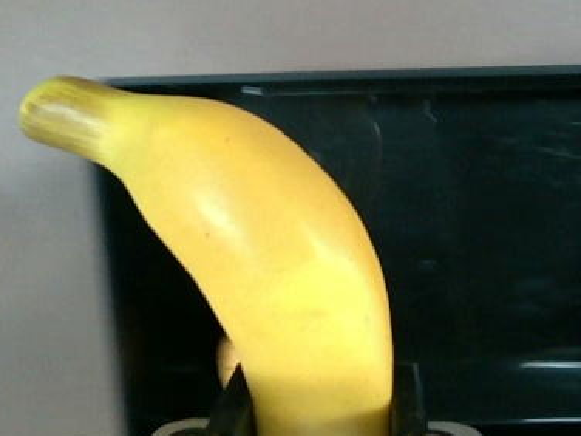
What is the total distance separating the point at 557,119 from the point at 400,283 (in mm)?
139

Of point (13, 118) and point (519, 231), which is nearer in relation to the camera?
point (519, 231)

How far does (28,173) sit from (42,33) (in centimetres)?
8.8

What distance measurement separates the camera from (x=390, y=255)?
1.228 feet

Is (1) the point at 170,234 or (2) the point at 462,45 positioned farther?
(2) the point at 462,45

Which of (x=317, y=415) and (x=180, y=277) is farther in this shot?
(x=180, y=277)

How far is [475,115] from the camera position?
0.346 meters

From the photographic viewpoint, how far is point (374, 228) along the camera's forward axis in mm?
371

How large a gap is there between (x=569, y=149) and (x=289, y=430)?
280 mm

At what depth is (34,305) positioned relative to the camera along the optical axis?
422 mm

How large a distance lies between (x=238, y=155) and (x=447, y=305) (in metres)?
0.278

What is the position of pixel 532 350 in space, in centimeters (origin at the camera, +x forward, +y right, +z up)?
(37.5, 15.6, -8.6)

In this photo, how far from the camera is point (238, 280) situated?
0.130 meters

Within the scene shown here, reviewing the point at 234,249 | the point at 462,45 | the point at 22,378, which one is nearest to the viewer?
the point at 234,249

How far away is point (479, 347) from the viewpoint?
14.94 inches

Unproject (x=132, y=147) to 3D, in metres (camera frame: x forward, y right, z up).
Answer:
(0.139, -0.035, 0.016)

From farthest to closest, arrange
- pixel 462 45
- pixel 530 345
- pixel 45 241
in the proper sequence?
pixel 45 241 → pixel 530 345 → pixel 462 45

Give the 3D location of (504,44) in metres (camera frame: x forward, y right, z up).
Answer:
(0.335, 0.125, 0.102)

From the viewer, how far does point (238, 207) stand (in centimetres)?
12.7

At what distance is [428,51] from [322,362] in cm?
25.8

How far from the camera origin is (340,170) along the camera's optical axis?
36.7cm

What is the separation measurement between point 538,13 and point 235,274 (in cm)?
28.3

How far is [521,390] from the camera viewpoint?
1.255ft
